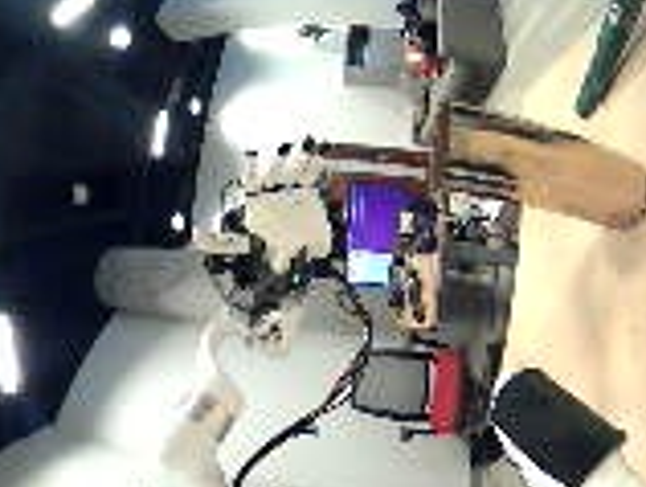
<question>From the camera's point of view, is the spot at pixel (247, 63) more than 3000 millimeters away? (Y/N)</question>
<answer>Y</answer>
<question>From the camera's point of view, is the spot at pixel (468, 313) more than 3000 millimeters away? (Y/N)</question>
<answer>N</answer>
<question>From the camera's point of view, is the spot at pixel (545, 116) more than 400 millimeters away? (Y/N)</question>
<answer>Y</answer>
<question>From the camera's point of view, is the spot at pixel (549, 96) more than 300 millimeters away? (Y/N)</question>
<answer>Y</answer>
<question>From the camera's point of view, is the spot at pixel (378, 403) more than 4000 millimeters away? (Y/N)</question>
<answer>N</answer>
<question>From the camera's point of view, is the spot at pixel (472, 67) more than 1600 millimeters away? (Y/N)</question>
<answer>Y</answer>
